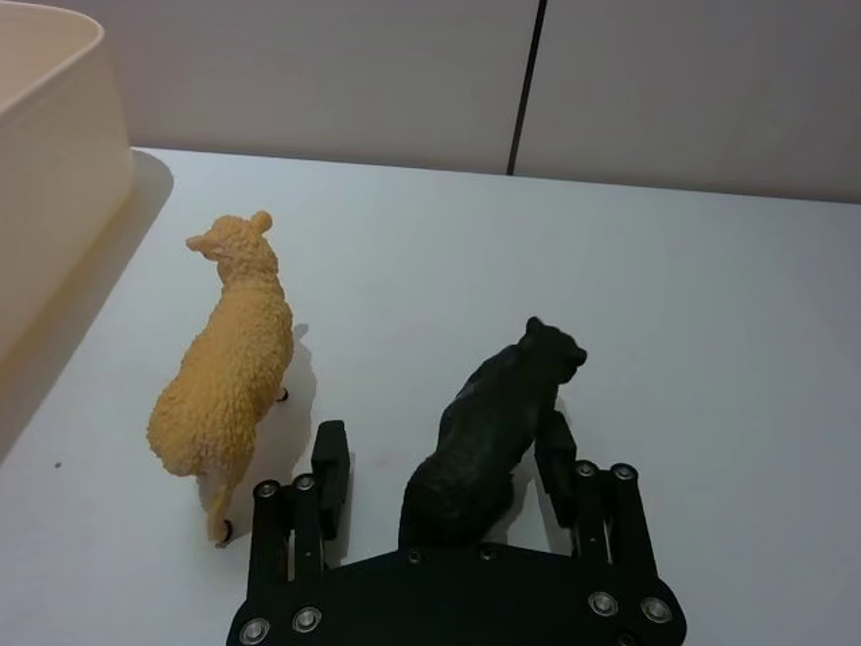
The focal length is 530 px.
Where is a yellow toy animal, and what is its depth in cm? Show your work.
Location: (205, 417)
Edge pixels: (180, 365), (280, 386)
Apparent size = √((280 − 180)² + (386 − 365)²) = 102 px
Real size ≈ 2.8 cm
Distance = focal length × real size / apparent size = 530 × 2.8 / 102 = 14.5 cm
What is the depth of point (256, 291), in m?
0.165
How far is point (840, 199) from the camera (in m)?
0.398
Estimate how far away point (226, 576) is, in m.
0.154
